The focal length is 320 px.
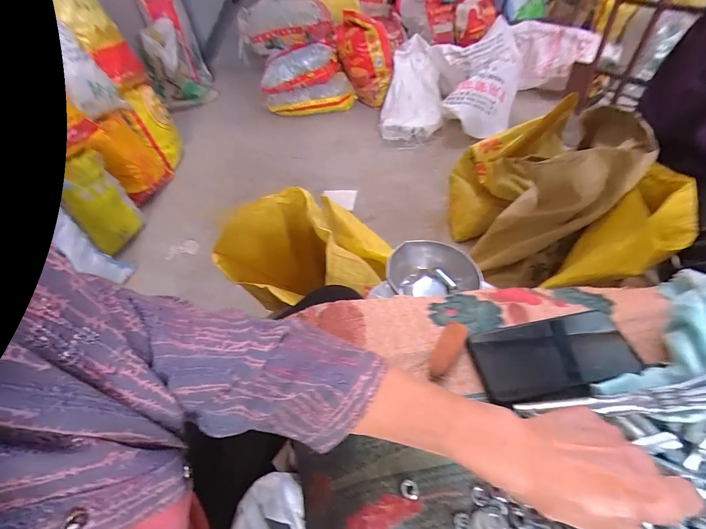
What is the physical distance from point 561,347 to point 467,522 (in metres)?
0.195

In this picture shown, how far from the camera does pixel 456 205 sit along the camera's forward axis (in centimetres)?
119.0

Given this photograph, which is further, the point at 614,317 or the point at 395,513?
the point at 614,317

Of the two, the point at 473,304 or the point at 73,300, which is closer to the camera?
the point at 73,300

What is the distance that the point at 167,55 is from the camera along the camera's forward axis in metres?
1.400

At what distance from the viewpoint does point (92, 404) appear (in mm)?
166

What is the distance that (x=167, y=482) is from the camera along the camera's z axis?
8.42 inches

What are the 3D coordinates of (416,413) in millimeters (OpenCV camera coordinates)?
(49, 116, 252)

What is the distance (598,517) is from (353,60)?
5.145 feet

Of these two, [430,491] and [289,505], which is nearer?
[430,491]

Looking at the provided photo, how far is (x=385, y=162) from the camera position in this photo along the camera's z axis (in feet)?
4.899

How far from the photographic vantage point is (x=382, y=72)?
1442 mm

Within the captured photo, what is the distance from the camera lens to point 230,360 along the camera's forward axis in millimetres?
241

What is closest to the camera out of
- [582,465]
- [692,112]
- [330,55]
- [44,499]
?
[44,499]

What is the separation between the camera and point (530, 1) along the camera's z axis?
6.963 ft

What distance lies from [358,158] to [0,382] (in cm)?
150.9

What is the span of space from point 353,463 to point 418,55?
1.716 metres

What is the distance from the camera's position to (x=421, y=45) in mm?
1455

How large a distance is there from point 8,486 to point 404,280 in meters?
0.465

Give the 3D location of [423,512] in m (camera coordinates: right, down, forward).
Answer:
(0.060, 0.210, 0.273)

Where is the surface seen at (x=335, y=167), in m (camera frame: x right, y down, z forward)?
(-0.082, -0.456, 1.519)

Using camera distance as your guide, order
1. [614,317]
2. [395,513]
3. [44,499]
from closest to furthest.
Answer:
[44,499] → [395,513] → [614,317]

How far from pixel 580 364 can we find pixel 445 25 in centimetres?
198.6
